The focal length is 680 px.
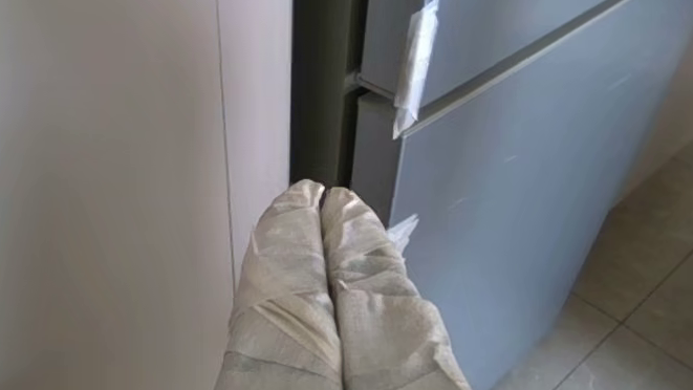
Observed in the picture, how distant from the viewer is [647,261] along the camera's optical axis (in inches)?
60.30

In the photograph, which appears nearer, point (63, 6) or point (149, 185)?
point (63, 6)

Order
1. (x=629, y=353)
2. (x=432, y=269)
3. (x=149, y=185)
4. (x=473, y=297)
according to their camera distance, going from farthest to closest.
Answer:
(x=629, y=353), (x=473, y=297), (x=432, y=269), (x=149, y=185)

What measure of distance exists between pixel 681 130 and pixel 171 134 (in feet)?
4.752

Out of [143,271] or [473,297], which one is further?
[473,297]

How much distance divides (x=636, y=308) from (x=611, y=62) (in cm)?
81.0

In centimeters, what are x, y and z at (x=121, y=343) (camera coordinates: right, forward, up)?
(-18.2, 53.1, -11.8)

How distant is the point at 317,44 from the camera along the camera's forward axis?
537 mm

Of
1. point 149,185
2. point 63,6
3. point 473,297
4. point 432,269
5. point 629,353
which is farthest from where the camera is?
point 629,353

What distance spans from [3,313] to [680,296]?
1.385 m

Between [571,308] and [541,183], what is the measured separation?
0.681m

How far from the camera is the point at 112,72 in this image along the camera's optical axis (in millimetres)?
398

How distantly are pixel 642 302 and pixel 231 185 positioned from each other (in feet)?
3.795

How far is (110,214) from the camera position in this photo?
0.452m

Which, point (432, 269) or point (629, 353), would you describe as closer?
point (432, 269)

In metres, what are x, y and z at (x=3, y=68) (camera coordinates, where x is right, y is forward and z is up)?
(-0.178, 0.344, 0.066)

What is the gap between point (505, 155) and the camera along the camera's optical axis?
2.295 feet

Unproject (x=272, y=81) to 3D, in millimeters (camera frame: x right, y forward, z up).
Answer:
(-57, 517, 84)

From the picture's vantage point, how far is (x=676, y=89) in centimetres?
140.8

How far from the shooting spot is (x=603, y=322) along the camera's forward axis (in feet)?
4.612

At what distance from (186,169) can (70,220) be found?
0.094 meters

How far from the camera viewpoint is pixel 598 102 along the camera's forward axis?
2.700 ft

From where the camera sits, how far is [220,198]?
1.762ft
